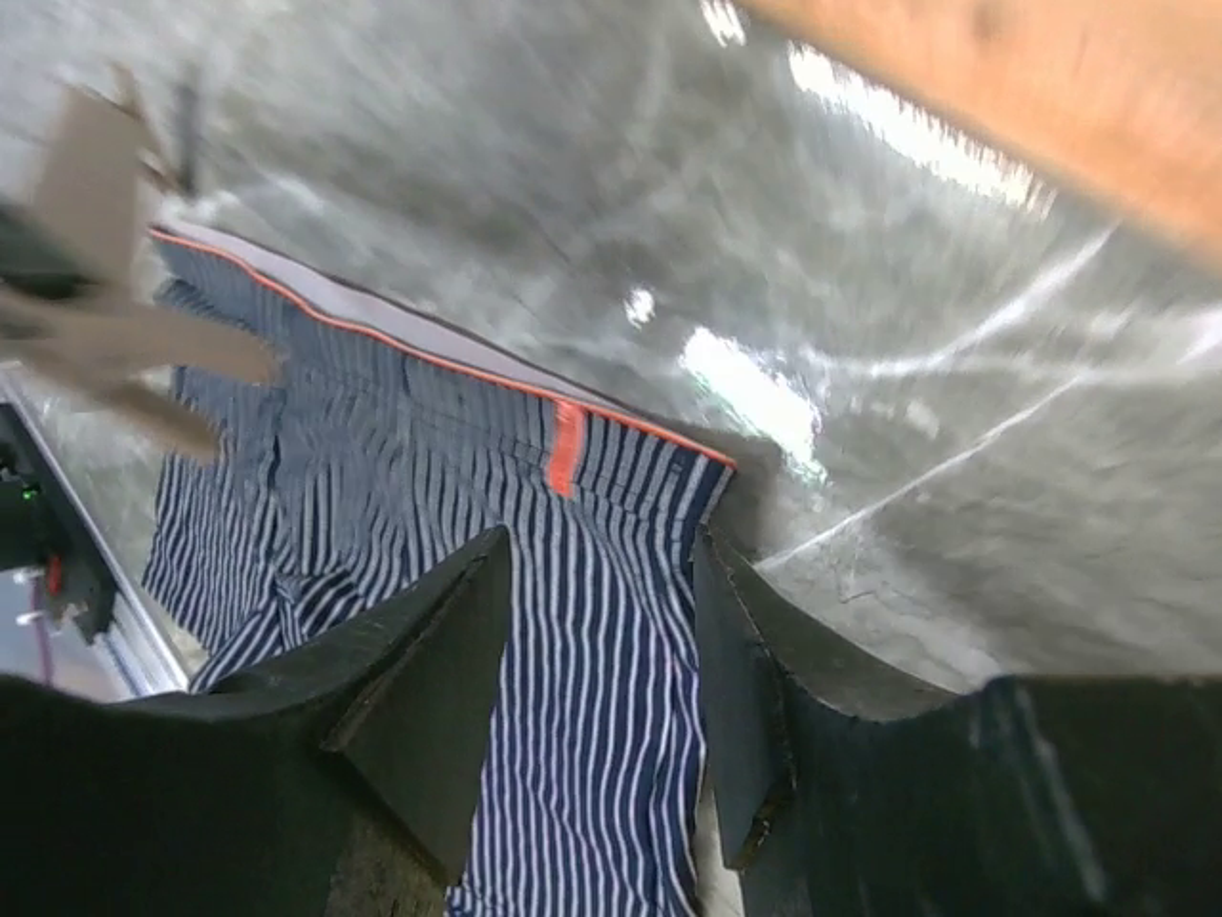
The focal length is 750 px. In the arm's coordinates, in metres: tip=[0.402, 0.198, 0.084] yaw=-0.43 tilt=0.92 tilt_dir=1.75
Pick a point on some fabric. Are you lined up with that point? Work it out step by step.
Fabric: pixel (363, 469)
Where the gripper would land, going straight down: (756, 490)
Gap right in the picture ≈ -0.170 m
Gap up in the picture ≈ -0.013 m, after correcting for the viewing angle (in raw pixels, the point is above the landing spot)
Picture right, in the arm's axes = (cos(yaw), sin(yaw)) = (cos(-0.43), sin(-0.43)) = (0.909, -0.417)
Picture up, in the arm's axes = (-sin(yaw), cos(yaw)) = (0.417, 0.909)
Move = gap right × picture right + gap up × picture up = -0.170 × (0.909, -0.417) + (-0.013) × (0.417, 0.909) = (-0.160, 0.059) m
Goal = tip + move = (0.402, 0.198) + (-0.160, 0.059) = (0.242, 0.257) m
Length of the move = √((-0.160)² + 0.059²) = 0.171 m
Lined up (within 0.02 m)? 0.171 ≥ 0.02, so no
